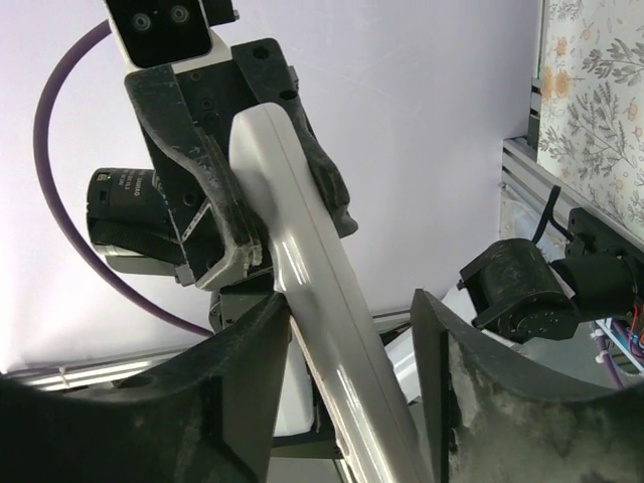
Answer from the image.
Q1. What distance separates the surface at (4, 53) from the camera? (Unit: mm) A rough figure will do. Use a full sentence.
A1. The z-distance from the camera to the surface at (4, 53) is 557 mm.

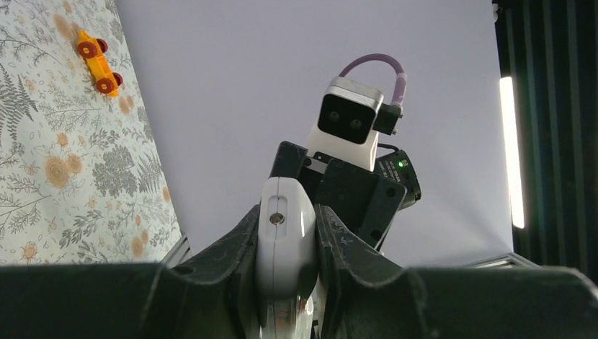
Q2. What distance separates the surface at (9, 262) from the camera? (Unit: mm) A rough figure will do. Use a full sentence.
A2. The z-distance from the camera to the surface at (9, 262) is 329 mm.

